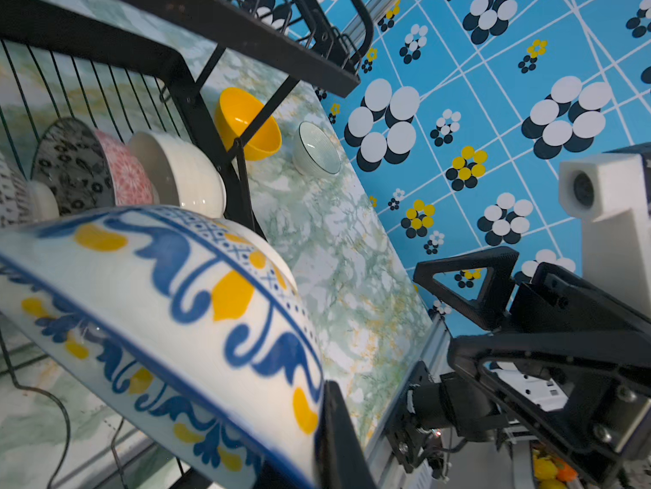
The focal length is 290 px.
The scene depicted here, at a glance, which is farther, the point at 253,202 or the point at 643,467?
the point at 253,202

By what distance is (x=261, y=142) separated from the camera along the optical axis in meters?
0.48

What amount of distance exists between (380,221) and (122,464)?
0.73 m

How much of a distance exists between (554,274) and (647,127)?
1.814ft

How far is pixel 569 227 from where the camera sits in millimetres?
617

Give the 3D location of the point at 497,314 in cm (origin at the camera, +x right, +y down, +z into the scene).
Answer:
(14.2, 5.4, 25.1)

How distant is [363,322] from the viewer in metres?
0.54

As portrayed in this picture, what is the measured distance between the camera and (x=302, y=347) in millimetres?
68

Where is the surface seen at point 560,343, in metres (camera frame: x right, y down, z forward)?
(0.108, 0.043, 0.141)

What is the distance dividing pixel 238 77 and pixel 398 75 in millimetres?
415

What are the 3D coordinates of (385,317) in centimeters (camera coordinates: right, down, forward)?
(12.2, 14.0, 60.6)

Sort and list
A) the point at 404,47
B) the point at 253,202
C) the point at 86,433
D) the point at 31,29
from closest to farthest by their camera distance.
the point at 86,433, the point at 31,29, the point at 253,202, the point at 404,47

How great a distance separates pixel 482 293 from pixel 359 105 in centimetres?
69.4

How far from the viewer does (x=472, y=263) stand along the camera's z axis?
0.24 m

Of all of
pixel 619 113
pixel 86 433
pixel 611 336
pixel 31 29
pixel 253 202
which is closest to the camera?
pixel 611 336

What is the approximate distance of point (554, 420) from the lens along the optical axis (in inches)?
5.84

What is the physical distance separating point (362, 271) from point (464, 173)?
339mm

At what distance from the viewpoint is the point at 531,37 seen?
0.60 metres

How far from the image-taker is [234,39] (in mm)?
135

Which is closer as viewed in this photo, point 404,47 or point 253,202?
point 253,202

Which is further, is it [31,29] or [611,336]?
[31,29]

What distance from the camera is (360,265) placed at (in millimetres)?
620

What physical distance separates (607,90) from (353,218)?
51.5 centimetres
